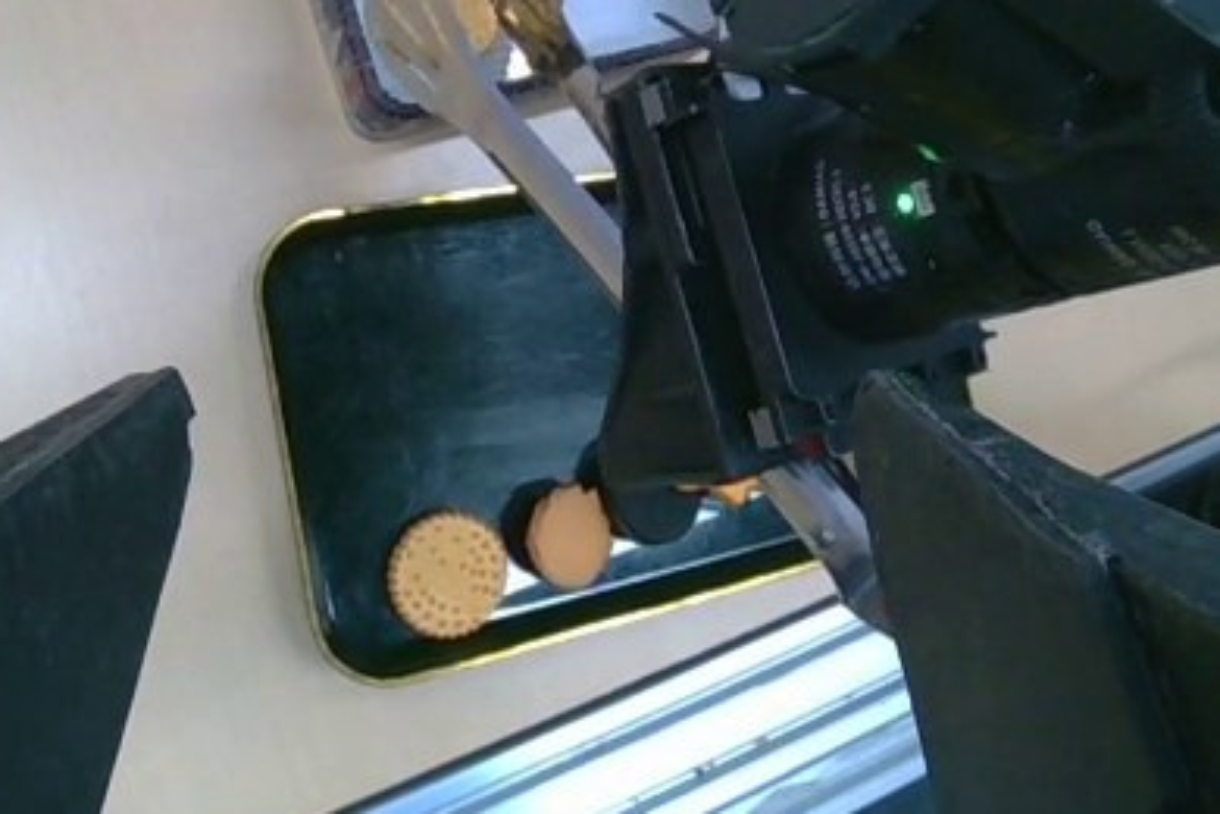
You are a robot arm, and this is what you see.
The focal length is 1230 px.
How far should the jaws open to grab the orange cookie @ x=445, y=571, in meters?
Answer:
0.05m
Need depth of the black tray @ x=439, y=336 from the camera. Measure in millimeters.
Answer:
501mm
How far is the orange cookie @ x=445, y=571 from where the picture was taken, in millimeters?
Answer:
479mm
